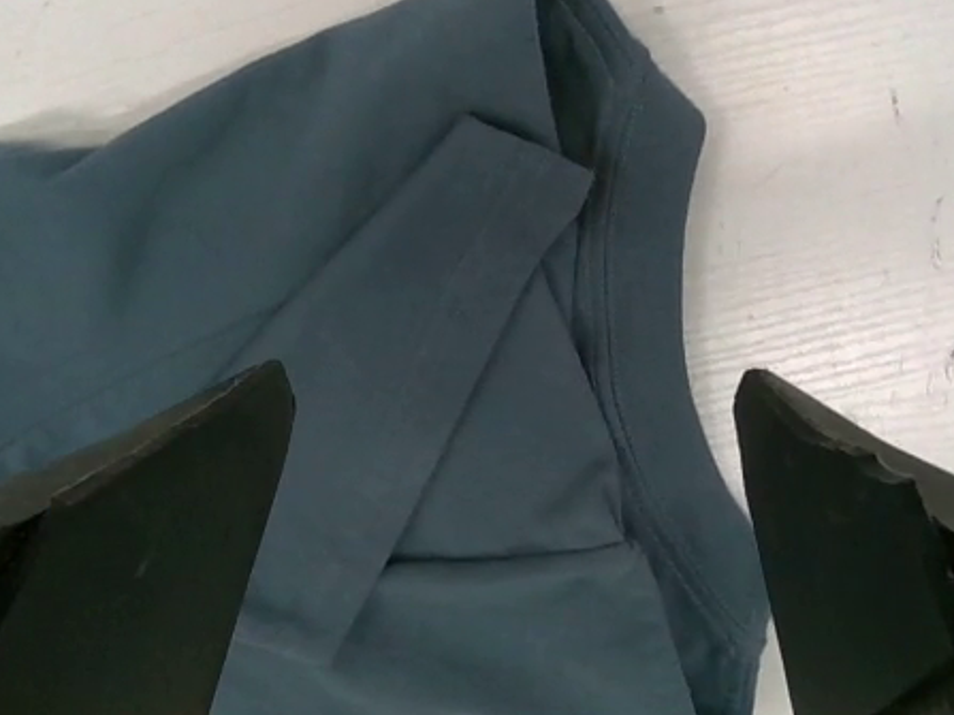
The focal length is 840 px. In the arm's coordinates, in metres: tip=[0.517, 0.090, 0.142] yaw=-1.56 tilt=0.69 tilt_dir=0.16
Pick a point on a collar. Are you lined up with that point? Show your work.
Collar: pixel (643, 287)
Going straight down, the gripper lands at: (573, 275)
Gap right in the picture ≈ 0.022 m
Gap up in the picture ≈ -0.003 m
Picture right, in the arm's axes = (cos(yaw), sin(yaw)) = (cos(-1.56), sin(-1.56)) = (0.011, -1.000)
Picture up, in the arm's axes = (-sin(yaw), cos(yaw)) = (1.000, 0.011)
Move = gap right × picture right + gap up × picture up = 0.022 × (0.011, -1.000) + (-0.003) × (1.000, 0.011) = (-0.003, -0.022) m
Goal = tip + move = (0.517, 0.090) + (-0.003, -0.022) = (0.514, 0.068) m
Length of the move = √((-0.003)² + (-0.022)²) = 0.022 m
Lined up (within 0.02 m)? 0.022 ≥ 0.02, so no
